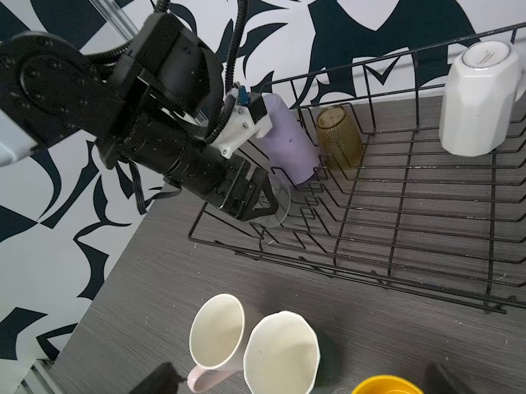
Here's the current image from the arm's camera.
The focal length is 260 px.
**To center the lilac tumbler at (286, 143) on the gripper's axis, what sideways and vertical motion is required, in mm?**
19 mm to the left, 16 mm up

**Suppose you drive the end effector forward by 200 mm. Would you still come up short of the lilac tumbler at (286, 143)? (Y/N)**
Y

